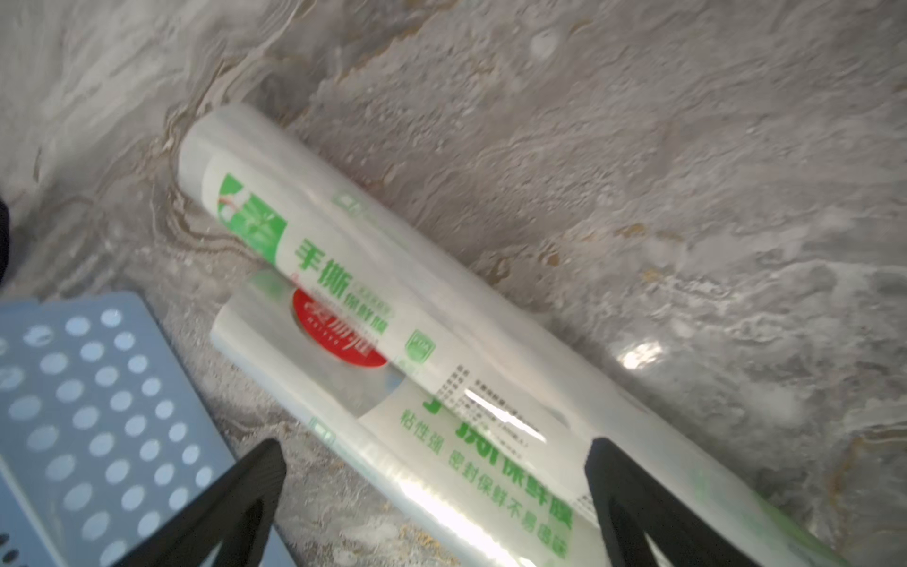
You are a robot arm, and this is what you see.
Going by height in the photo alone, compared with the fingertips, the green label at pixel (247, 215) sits higher.
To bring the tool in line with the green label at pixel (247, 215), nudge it left.
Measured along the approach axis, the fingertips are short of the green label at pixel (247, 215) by 71 mm.
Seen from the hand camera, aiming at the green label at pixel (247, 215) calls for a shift up.
